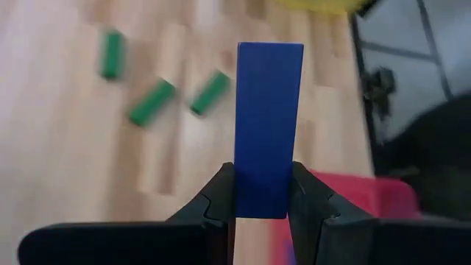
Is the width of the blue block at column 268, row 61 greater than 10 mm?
Yes.
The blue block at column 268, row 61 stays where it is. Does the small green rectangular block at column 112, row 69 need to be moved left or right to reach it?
Right.
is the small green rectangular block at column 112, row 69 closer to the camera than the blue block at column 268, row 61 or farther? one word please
Farther.
